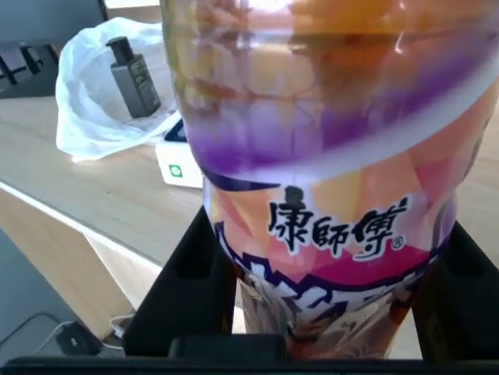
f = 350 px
The real width of the bottle near column 131, row 74 is roughly 58 mm.
The photo places the bottle near column 131, row 74 at a depth of 598 mm.
